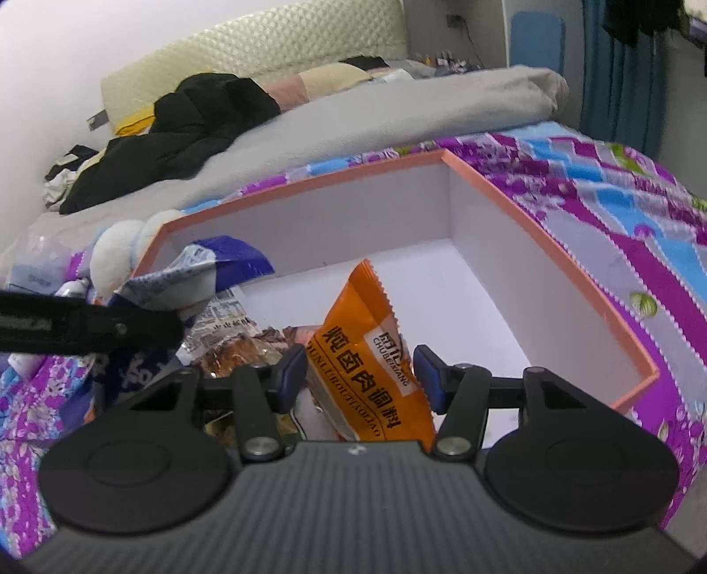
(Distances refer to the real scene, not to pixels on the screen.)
Length of the straight line joining the spot at column 514, row 261 and the spot at column 361, row 283?
Straight line: 169mm.
Length of the straight line joining the spot at column 371, row 291 and the spot at column 238, row 193?
Straight line: 433mm.
Length of the straight line joining the spot at column 164, row 399 and the spot at column 353, row 482?
Straight line: 59mm.
Depth reading at the spot at column 514, row 261?
The camera is 249mm from the spot at column 514, row 261.
How far away does the spot at column 552, row 224 sit from the point where this was shot?
Maybe 377mm.
camera to the spot at column 371, row 291 distance pls
136mm.
Could you figure out which of the spot at column 353, row 482 and the spot at column 361, row 283 is farther away?
The spot at column 361, row 283, I'd say.
Note to self: check how much farther the spot at column 238, row 193 is from the camera than the spot at column 164, row 399.
Roughly 421mm farther from the camera.
